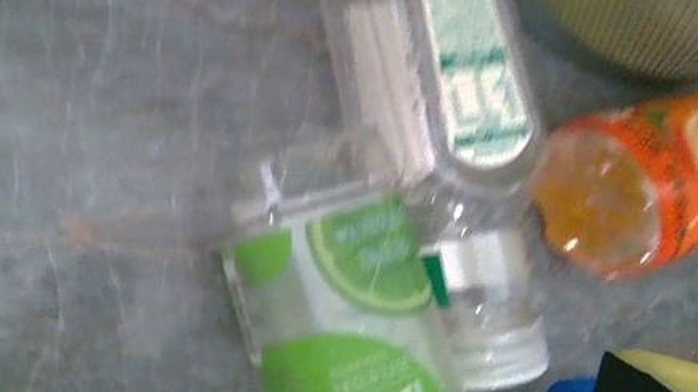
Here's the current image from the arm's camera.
Operator: Which direction in the picture, left or right, would the orange bottle at 665,176 travel if it were pushed directly toward the gripper?
(1) right
(2) left
Robot: 2
Operator: Name the side of the crumpled lime-label bottle at 346,368 where the orange bottle at 665,176 is, left or right.
(1) left
(2) right
Robot: 2
